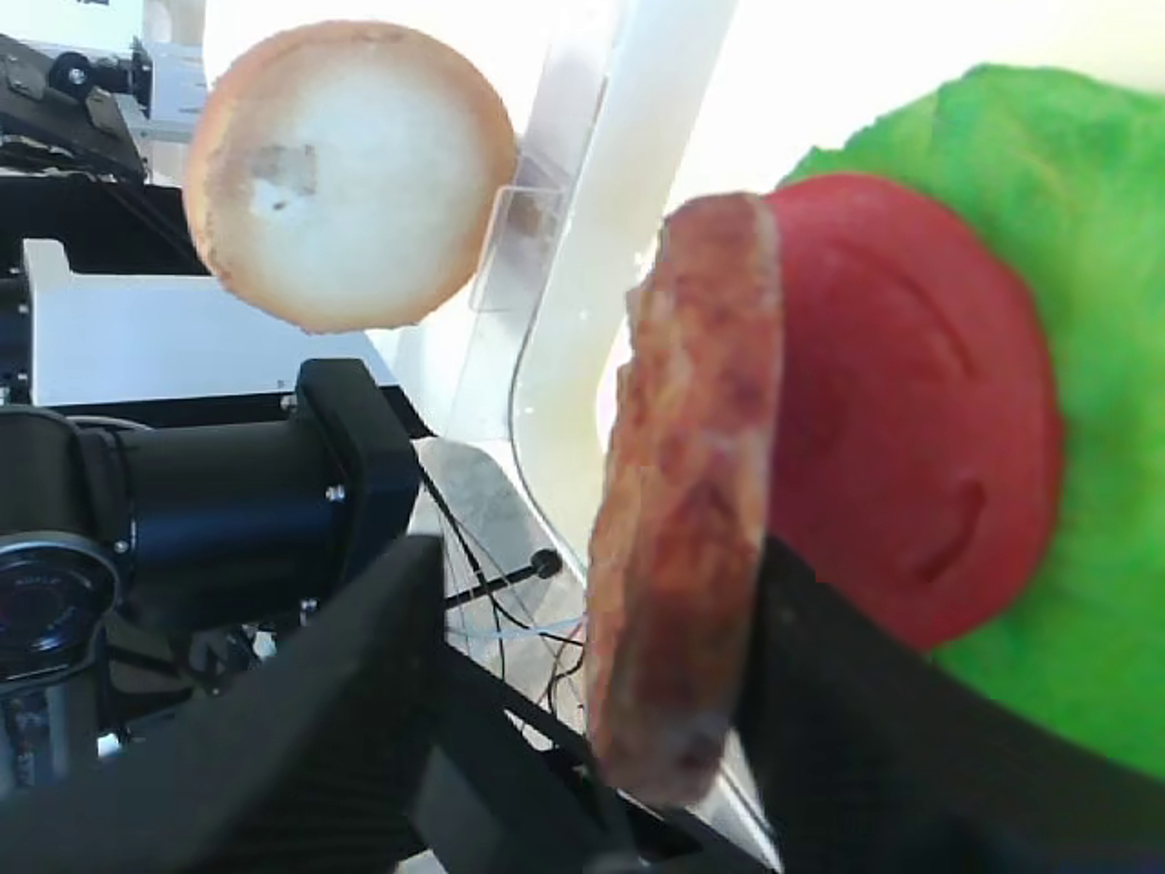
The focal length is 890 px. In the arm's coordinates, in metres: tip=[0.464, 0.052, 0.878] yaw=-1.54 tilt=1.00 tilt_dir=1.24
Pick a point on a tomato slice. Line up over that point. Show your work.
Tomato slice: pixel (912, 408)
Where the gripper would land: (846, 541)
Error right in the image: about 0.013 m
Error up in the image: about 0.025 m
Image right, in the arm's axes = (cos(yaw), sin(yaw)) = (cos(-1.54), sin(-1.54)) = (0.031, -1.000)
Image up, in the arm's axes = (-sin(yaw), cos(yaw)) = (1.000, 0.031)
Move = error right * image right + error up * image up = 0.013 * (0.031, -1.000) + 0.025 * (1.000, 0.031) = (0.025, -0.012) m
New position = tip + move = (0.464, 0.052) + (0.025, -0.012) = (0.489, 0.040) m
Distance to move = sqrt(0.025^2 + (-0.012)^2) = 0.028 m
Lined up before moving (within 0.02 m)? 0.028 >= 0.02, so no
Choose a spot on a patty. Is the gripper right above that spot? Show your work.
Patty: pixel (681, 492)
Where the gripper would land: (846, 541)
Error right in the image: about 0.021 m, ignoring height (the point only appears left of the landing spot because of the viewpoint)
Error up in the image: about 0.017 m
Image right, in the arm's axes = (cos(yaw), sin(yaw)) = (cos(-1.54), sin(-1.54)) = (0.031, -1.000)
Image up, in the arm's axes = (-sin(yaw), cos(yaw)) = (1.000, 0.031)
Move = error right * image right + error up * image up = 0.021 * (0.031, -1.000) + 0.017 * (1.000, 0.031) = (0.018, -0.020) m
New position = tip + move = (0.464, 0.052) + (0.018, -0.020) = (0.482, 0.032) m
Distance to move = sqrt(0.018^2 + (-0.020)^2) = 0.027 m
Lined up (within 0.02 m)? 0.027 >= 0.02, so no
